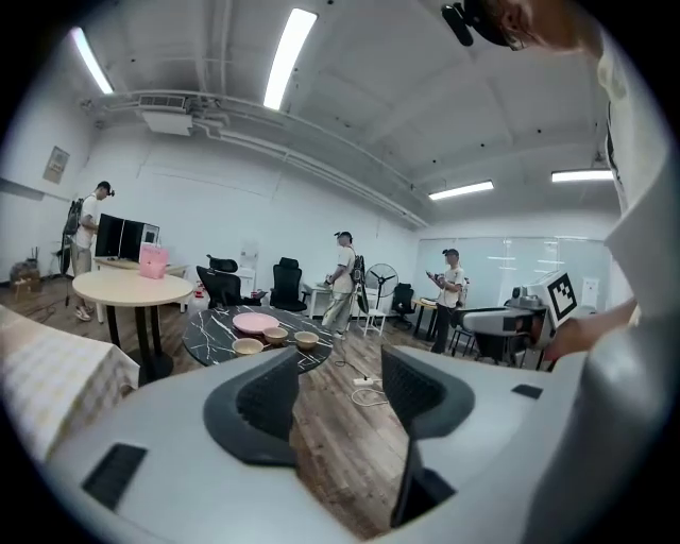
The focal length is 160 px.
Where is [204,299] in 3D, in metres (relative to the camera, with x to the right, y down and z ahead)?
(-1.641, 0.342, 1.584)

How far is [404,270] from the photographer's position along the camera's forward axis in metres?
4.29

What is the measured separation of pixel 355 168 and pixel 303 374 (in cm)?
364.3

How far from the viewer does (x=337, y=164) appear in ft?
9.26

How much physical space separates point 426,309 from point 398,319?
782 mm

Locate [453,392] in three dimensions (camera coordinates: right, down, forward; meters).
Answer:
(0.038, 0.041, 0.039)

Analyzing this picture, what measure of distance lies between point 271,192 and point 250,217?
0.58m

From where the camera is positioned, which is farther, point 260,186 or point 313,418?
point 260,186

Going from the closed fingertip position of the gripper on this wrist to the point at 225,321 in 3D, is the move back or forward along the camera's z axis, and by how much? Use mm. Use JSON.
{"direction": "forward", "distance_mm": 638}

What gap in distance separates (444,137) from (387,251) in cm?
274.3

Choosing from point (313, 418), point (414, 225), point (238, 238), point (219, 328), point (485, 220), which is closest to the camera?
point (219, 328)

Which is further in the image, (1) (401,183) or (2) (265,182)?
(1) (401,183)

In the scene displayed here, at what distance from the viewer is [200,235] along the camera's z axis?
2.01 metres

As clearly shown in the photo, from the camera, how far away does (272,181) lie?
2.51 m

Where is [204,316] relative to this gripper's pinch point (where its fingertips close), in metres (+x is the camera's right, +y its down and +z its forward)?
(-0.768, 0.200, 0.612)

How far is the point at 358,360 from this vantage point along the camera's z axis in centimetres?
186.2

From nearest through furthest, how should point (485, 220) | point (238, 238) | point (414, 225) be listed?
point (238, 238), point (485, 220), point (414, 225)

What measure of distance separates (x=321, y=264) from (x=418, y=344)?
2.37m

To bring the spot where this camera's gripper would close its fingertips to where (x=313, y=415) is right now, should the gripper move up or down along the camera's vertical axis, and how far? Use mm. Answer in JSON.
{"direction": "down", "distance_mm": 1016}

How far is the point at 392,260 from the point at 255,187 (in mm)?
3462

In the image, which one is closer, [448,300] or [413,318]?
[448,300]

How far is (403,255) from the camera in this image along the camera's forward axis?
13.892 ft

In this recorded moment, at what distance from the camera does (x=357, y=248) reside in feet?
11.34

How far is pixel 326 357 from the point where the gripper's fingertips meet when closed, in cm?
64.3

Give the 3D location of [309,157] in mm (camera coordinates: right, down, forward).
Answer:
(-484, -1805, 2215)

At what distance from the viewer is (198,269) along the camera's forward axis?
1.24 meters

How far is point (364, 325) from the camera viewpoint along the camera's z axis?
10.740 feet
